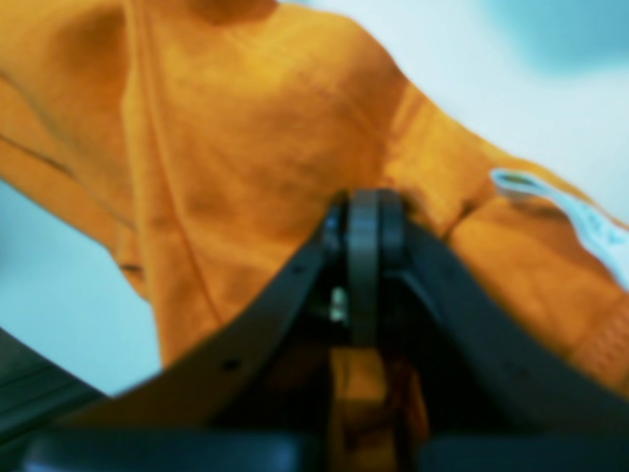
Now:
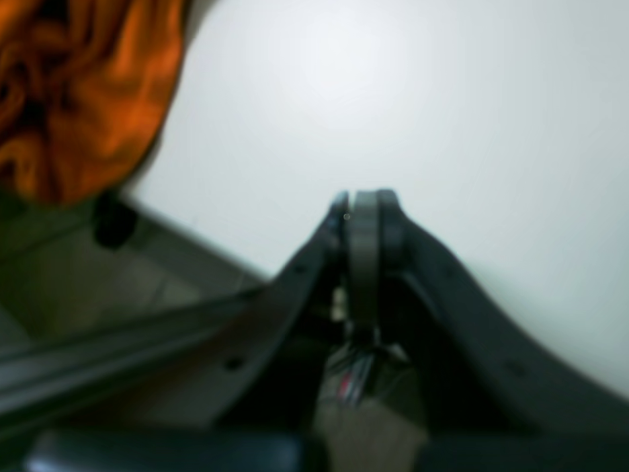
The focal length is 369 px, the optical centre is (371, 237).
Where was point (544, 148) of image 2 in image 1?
hidden
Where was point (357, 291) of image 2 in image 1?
on the gripper
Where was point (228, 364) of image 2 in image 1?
on the gripper
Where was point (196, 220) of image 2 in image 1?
out of view
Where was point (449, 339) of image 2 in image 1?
on the gripper
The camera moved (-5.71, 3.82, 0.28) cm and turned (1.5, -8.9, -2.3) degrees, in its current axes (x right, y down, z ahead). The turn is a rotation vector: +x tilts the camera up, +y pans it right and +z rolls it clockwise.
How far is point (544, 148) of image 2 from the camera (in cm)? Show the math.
In image 1: hidden, so can't triangulate
Depth ≈ 13.0 cm
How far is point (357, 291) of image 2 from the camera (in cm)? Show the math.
In image 1: it moves with the camera, so can't triangulate
Depth ≈ 9.3 cm
